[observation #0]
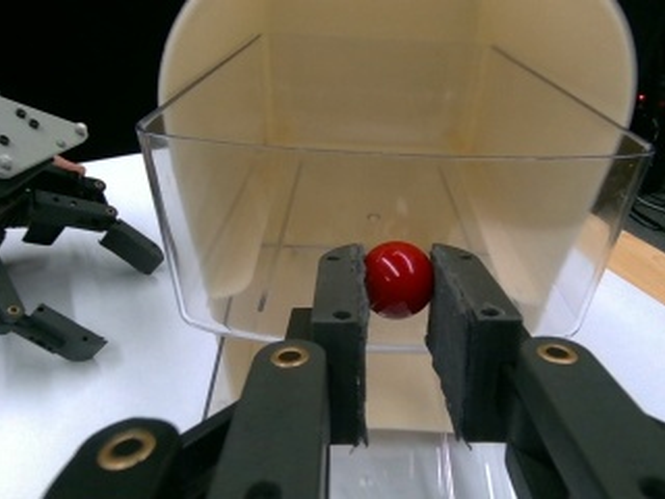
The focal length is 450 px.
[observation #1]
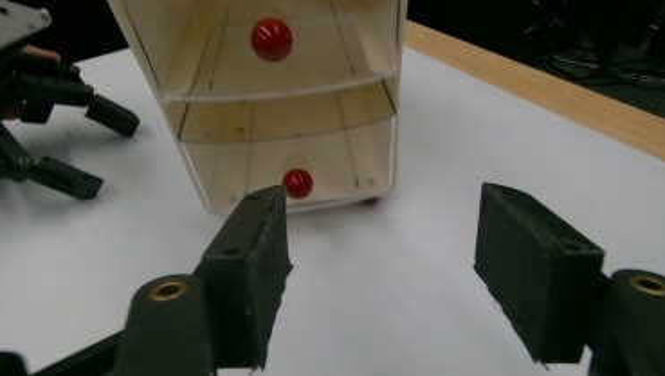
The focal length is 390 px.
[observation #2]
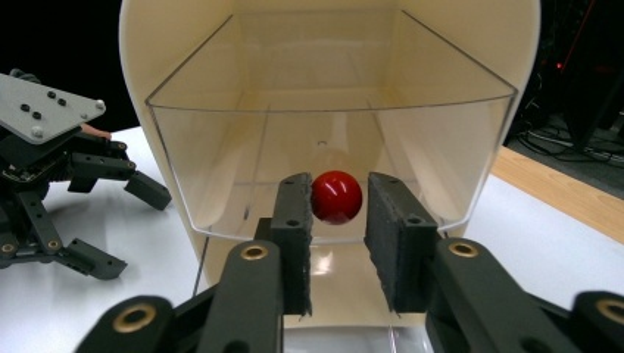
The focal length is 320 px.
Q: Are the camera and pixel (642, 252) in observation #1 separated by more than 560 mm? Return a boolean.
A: False
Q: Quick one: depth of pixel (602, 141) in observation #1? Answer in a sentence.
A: The depth is 316 mm.
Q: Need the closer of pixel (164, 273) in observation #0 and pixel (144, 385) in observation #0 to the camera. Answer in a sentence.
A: Pixel (144, 385) in observation #0 is nearer.
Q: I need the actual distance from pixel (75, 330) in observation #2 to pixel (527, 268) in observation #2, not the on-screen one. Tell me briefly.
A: ~326 mm
